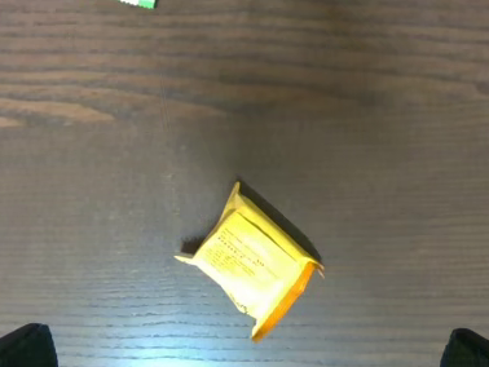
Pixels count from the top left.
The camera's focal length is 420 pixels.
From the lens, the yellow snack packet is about 241mm away.
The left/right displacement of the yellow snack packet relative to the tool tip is 6mm right.
